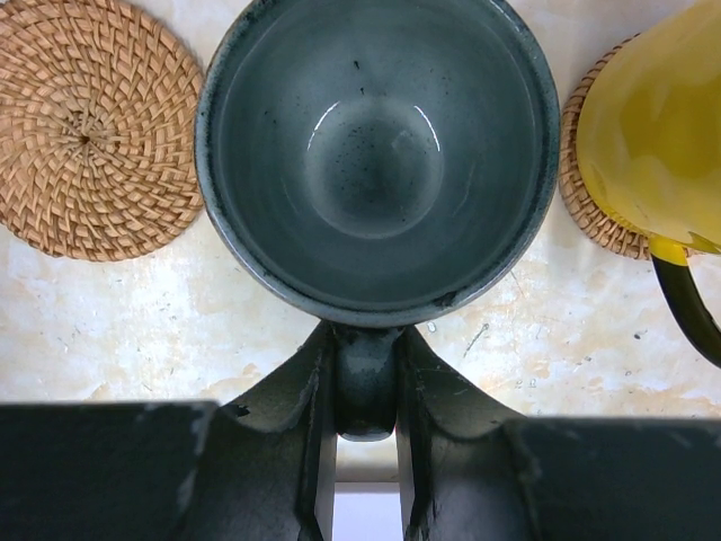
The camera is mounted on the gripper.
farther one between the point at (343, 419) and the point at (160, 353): point at (160, 353)
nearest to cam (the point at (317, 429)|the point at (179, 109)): point at (317, 429)
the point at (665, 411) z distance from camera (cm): 21
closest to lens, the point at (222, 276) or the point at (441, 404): point at (441, 404)
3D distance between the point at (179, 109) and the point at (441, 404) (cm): 16
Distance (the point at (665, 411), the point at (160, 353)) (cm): 24
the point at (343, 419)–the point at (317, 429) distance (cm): 4
